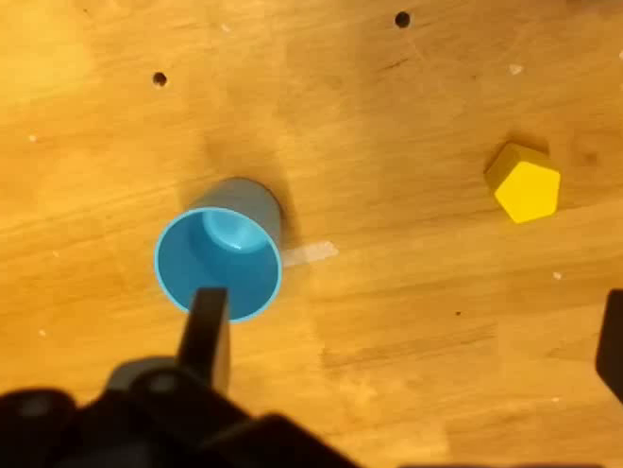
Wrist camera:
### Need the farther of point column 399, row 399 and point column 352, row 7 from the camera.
point column 399, row 399

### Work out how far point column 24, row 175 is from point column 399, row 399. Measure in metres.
0.330 metres

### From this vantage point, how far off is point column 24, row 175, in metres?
0.499 metres

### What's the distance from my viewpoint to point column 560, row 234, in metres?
0.478 metres

